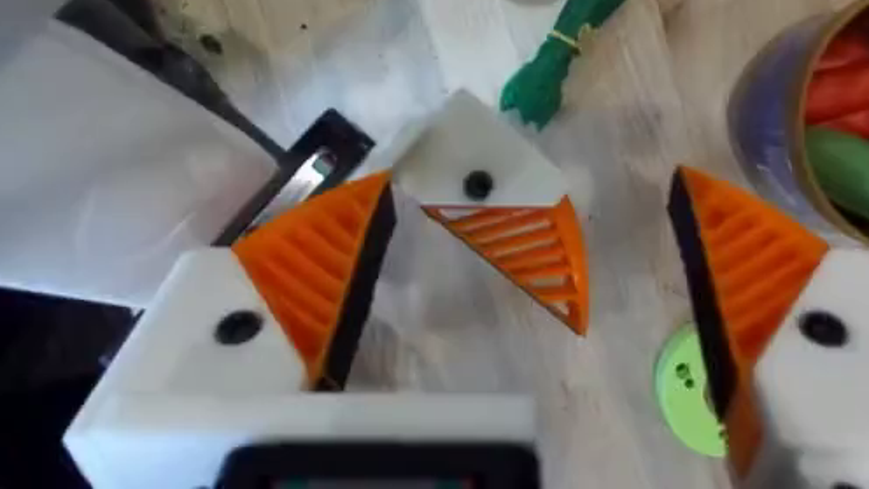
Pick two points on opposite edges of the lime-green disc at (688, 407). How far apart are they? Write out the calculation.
True span ≈ 7.3 cm
Endpoints: (669, 340), (701, 453)
Apparent span = √((701 - 669)² + (453 - 340)²) = 117 px
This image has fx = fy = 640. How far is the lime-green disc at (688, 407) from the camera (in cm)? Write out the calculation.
Distance = focal length · true span / apparent span = 640 · 7.3 / 117 = 39.9 cm
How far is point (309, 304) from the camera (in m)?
0.128
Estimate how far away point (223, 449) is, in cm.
9.9
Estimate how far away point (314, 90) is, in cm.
38.3
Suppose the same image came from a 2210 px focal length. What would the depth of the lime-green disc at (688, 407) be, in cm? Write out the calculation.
Distance = focal length · true span / apparent span = 2210 · 7.3 / 117 = 137.9 cm
